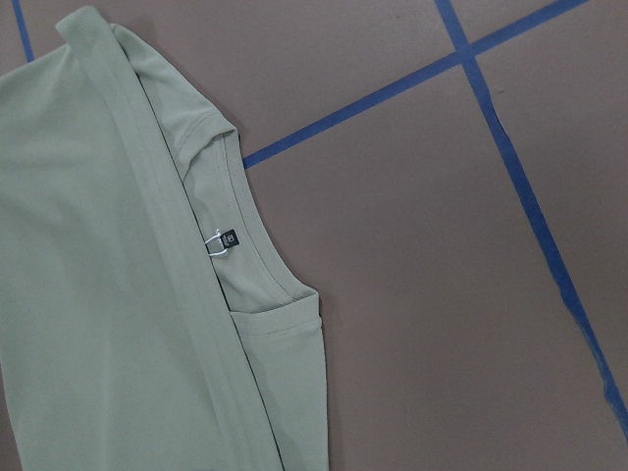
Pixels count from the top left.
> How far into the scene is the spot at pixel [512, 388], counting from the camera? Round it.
0.32 metres.
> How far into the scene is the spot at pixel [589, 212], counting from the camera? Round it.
0.30 metres.
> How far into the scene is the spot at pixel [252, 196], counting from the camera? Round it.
0.39 metres.
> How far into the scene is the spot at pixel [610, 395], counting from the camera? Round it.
0.30 metres.
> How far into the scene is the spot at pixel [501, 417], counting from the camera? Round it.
0.32 metres.
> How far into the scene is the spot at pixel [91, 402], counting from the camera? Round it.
0.44 metres.
